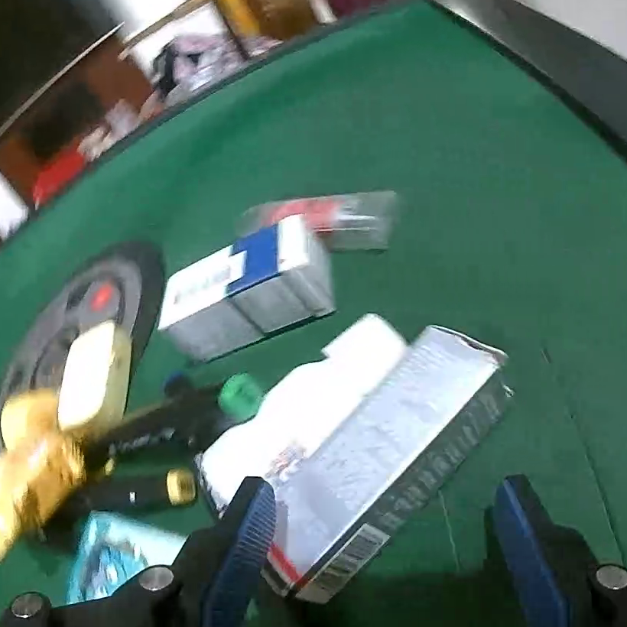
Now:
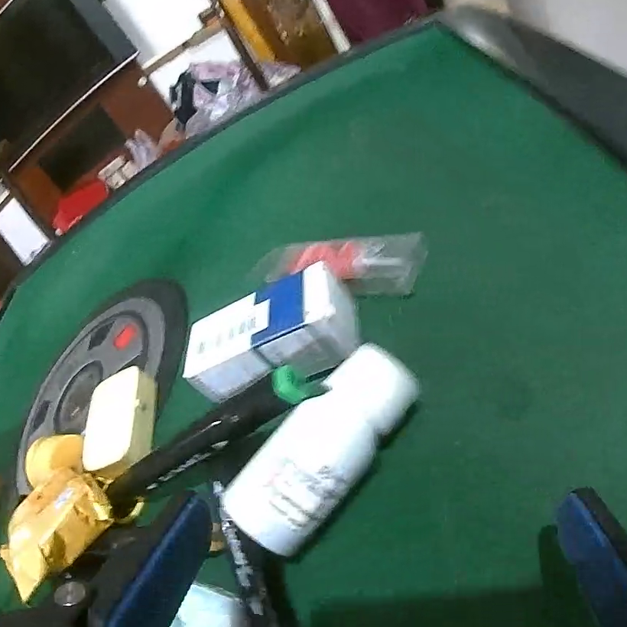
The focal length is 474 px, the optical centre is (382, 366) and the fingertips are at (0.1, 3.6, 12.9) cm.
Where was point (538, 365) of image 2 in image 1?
[516, 324]
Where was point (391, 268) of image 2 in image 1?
[366, 223]
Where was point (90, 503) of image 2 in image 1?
[64, 458]
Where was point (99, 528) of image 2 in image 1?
[72, 483]
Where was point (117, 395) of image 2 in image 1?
[93, 351]
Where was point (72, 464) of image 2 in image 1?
[47, 420]
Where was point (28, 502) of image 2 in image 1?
[4, 461]
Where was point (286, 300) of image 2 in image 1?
[261, 251]
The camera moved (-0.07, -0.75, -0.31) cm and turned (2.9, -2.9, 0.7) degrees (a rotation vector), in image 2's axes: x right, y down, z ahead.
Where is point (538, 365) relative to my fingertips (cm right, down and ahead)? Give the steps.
In image 1: (516, 324)
Lens distortion: small
Corrected for the turn = (516, 324) rotated by (-2.9, 2.9, -0.7) degrees = (541, 346)
Parallax in y = 346 - 365 = -19 px
Pixels from centre = 346 - 366 = -20 px
Depth = (focal length × move down - pixels from centre × move ahead) / parallax = (474 × (-0.75) - (-20) × (-0.31)) / (-19) = (-355.5 - 6.2) / (-19) = -361.7 / (-19) = 19.0 cm
Right of the camera ≈ 6.5 cm
Down from the camera ≈ -0.1 cm
From the fingertips = (right, down, depth) - fingertips = (6.5, -0.1, 19.0) - (0.1, 3.6, 12.9) = (6.4, -3.7, 6.1) cm
Between the fingers? no
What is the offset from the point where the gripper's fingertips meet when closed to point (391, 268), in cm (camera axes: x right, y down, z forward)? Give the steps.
In image 1: (366, 223)
Lens distortion: too large to triangulate
Depth ≈ 23.9 cm
Right of the camera = (x - centre x) × depth / focal length = (391 - 382) × 23.9 / 474 = 0.5 cm
Down from the camera = (y - centre y) × depth / focal length = (268 - 366) × 23.9 / 474 = -4.9 cm
From the fingertips = (right, down, depth) - fingertips = (0.5, -4.9, 23.9) - (0.1, 3.6, 12.9) = (0.4, -8.5, 11.0) cm
Between the fingers? no
